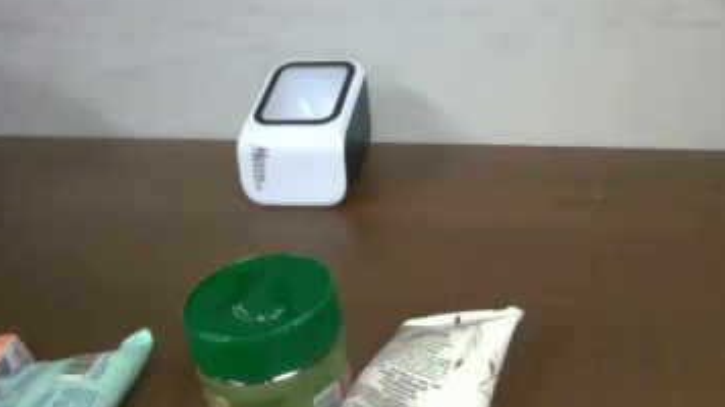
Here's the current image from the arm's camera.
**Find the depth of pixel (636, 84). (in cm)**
About 55.8 cm.

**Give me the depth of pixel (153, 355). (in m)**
About 0.414 m.

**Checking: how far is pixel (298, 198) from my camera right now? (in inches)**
About 21.9 in.

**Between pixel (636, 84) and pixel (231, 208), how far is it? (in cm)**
About 36.7 cm.

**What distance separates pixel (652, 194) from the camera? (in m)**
About 0.504 m.

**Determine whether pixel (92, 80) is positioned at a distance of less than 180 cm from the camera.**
Yes.

